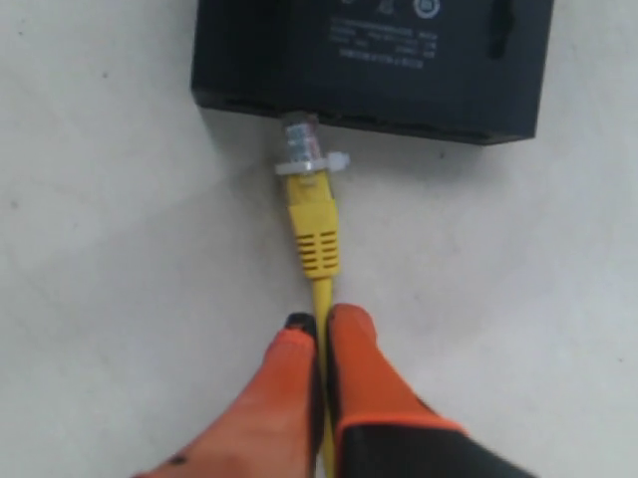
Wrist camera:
How much distance separates the camera from the black network box at (260, 60)? Tell me briefly.
Around 4.1 inches.
